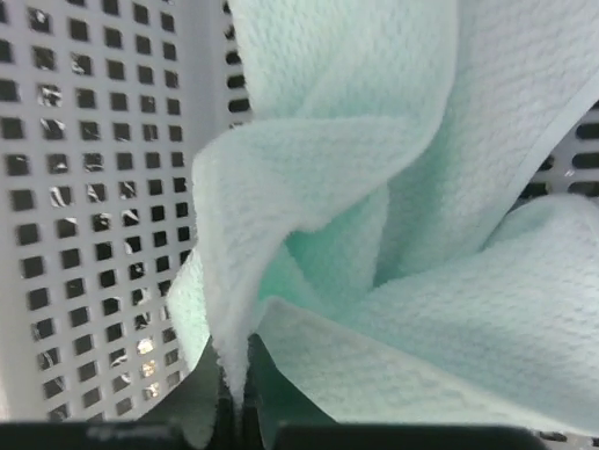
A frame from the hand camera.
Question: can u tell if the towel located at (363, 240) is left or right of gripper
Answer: Right, no doubt.

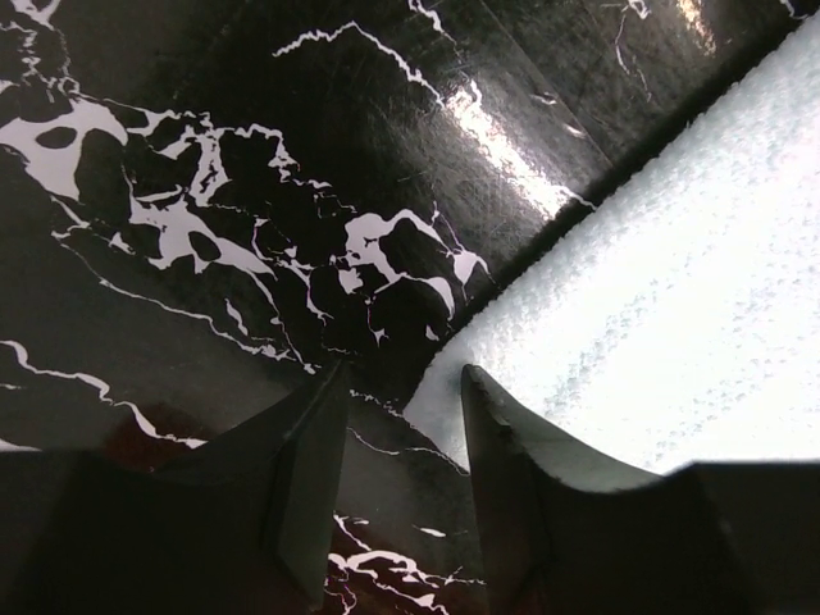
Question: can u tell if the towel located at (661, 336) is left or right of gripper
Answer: Right, no doubt.

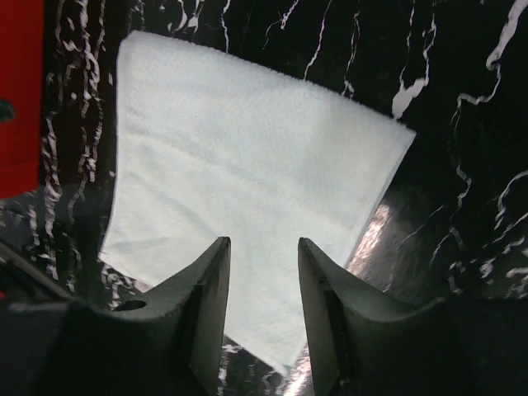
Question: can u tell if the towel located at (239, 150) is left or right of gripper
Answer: Left, no doubt.

